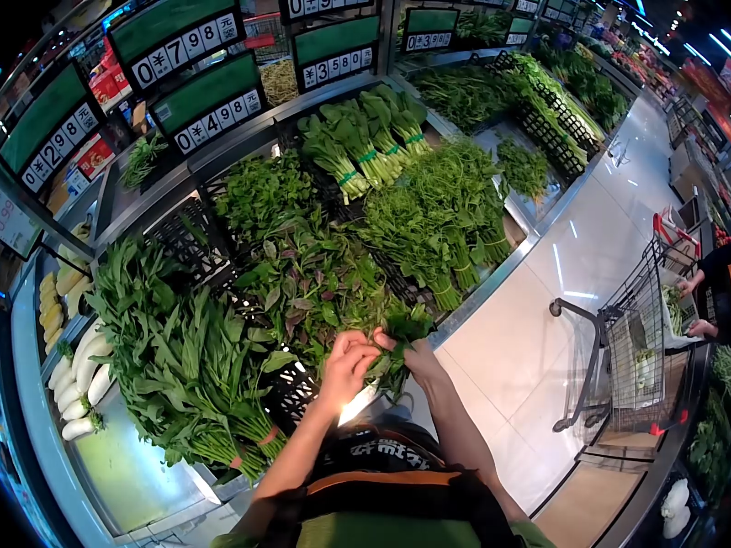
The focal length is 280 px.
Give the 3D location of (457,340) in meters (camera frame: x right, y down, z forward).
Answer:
(0.455, 0.334, 1.321)

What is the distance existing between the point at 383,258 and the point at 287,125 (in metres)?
0.442

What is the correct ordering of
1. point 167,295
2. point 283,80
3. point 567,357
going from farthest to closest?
point 567,357
point 283,80
point 167,295

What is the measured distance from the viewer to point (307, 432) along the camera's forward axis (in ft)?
1.193

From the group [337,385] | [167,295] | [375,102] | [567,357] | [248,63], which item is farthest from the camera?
[567,357]

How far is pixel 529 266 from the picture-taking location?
1.477 metres

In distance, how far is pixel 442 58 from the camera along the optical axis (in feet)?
2.974

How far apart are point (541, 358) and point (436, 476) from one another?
4.905 ft

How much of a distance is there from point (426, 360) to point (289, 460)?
0.868 ft

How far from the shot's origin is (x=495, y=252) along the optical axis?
73.4cm

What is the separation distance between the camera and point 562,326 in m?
1.435

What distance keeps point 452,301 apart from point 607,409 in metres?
1.616

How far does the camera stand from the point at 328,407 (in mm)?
379

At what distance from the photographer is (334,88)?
0.776 metres

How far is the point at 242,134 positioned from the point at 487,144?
31.94 inches

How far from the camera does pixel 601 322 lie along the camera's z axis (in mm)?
1004

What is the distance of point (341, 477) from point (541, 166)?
1.123 metres

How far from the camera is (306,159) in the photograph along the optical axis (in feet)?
2.114

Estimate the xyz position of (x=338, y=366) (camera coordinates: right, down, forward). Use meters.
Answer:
(-0.040, 0.134, 0.389)

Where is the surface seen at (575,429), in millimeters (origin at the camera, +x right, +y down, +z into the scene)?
(1313, 991, 1190)

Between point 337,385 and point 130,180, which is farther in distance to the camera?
point 130,180

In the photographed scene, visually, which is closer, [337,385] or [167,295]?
[337,385]
